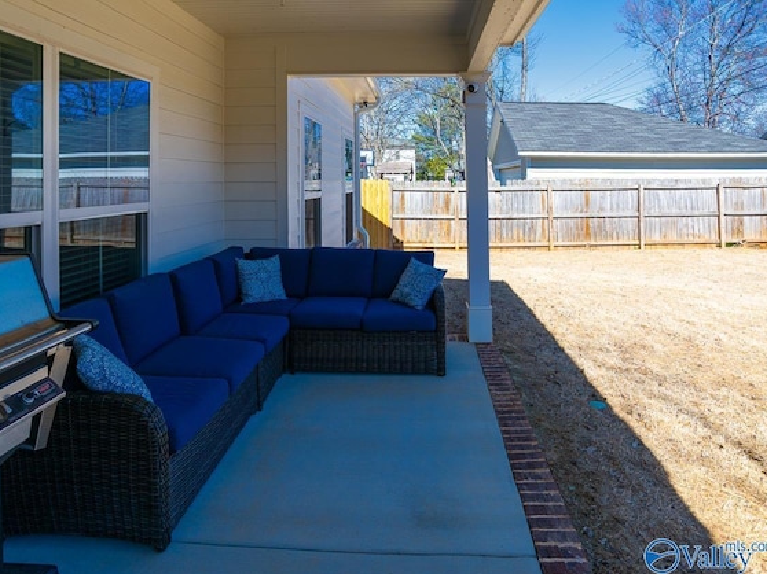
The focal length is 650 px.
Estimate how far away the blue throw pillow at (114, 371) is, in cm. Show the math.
Opposite edges: (75, 339), (153, 402)
Actual size ≈ 40.2 cm
Size in the image = √((153 - 75)² + (402 - 339)²) = 100 px
Distance = focal length × actual size / size in the image = 650 × 40.2 / 100 = 261.3 cm
